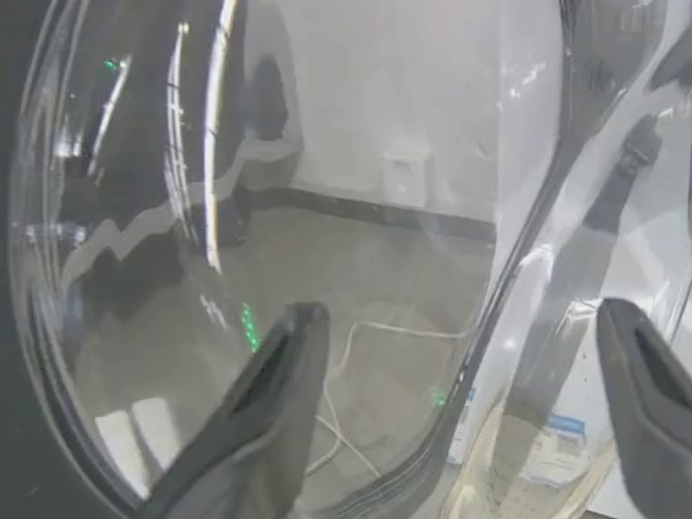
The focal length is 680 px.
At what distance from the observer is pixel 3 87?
0.16 metres

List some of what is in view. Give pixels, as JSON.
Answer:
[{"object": "glass bowl", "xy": [365, 185]}]

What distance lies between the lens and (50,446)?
0.628 ft

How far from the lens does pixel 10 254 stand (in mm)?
173

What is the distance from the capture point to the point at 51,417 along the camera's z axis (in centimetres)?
19.0

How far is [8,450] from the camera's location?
184mm

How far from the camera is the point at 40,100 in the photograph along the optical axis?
6.67 inches

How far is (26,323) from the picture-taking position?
0.590 feet
